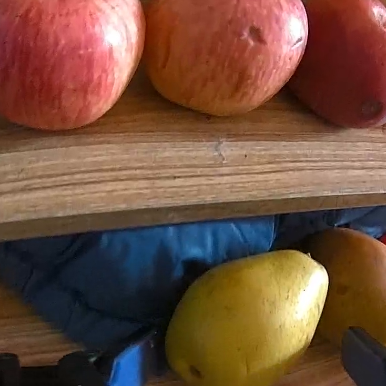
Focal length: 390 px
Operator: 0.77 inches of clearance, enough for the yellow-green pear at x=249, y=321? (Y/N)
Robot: N
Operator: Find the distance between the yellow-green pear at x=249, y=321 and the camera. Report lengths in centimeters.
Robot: Its depth is about 14 centimeters.
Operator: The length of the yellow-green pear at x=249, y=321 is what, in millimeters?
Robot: It comes to about 69 millimeters.
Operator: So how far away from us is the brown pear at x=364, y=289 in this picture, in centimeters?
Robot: It's roughly 17 centimeters from the lens.
